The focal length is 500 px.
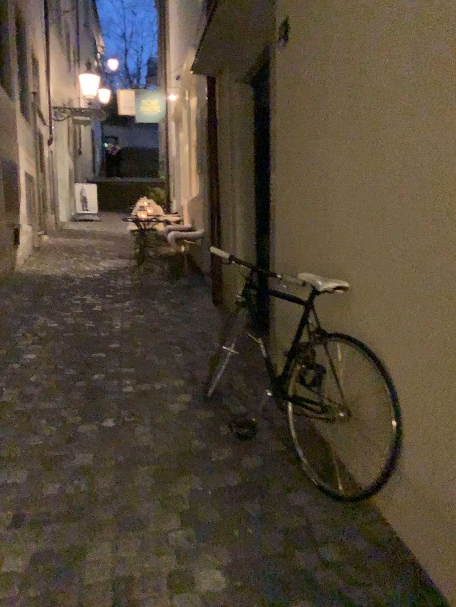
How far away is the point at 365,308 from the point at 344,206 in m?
0.48

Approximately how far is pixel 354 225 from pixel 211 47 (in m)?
2.71

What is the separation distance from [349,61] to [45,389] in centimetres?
248

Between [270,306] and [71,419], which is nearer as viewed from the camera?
[71,419]

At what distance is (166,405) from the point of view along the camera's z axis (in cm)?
289

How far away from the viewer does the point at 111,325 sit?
4445 millimetres

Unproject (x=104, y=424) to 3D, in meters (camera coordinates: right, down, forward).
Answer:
(-0.66, 0.68, 2.67)

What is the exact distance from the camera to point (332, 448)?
2318 mm

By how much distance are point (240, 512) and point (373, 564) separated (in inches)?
20.7

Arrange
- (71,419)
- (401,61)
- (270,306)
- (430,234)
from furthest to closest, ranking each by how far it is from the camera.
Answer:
1. (270,306)
2. (71,419)
3. (401,61)
4. (430,234)

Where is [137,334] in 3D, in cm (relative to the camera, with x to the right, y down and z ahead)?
(-75, 32, 421)

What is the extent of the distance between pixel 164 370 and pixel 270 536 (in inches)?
69.2

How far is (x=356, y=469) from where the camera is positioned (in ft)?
6.97

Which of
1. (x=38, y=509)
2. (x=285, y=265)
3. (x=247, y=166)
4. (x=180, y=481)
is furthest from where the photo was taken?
(x=247, y=166)

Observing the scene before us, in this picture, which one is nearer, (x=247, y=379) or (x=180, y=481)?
(x=180, y=481)

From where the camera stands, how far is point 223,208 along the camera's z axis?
460cm

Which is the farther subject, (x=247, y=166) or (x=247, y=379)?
(x=247, y=166)

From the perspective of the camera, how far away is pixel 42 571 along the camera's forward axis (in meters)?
1.66

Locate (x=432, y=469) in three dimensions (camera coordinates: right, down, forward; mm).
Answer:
(656, 553, 1591)

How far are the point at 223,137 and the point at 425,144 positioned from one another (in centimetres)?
309

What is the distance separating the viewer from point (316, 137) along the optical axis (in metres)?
2.51

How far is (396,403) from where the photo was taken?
5.93 ft

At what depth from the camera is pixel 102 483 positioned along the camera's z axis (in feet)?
7.05
